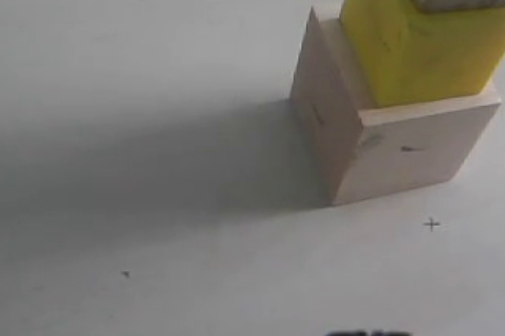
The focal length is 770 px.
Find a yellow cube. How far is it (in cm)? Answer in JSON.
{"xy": [422, 57], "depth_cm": 35.4}
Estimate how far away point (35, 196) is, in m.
0.398
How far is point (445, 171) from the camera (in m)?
0.448
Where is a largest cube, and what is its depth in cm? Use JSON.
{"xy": [376, 152], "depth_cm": 39.7}
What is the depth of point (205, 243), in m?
0.405
